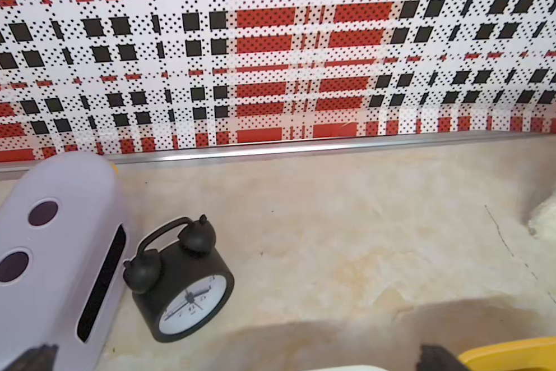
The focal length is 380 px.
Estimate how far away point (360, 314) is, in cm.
38.1
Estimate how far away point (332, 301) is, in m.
0.391
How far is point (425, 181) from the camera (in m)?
0.493
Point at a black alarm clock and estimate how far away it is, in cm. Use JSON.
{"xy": [179, 279], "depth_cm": 31.9}
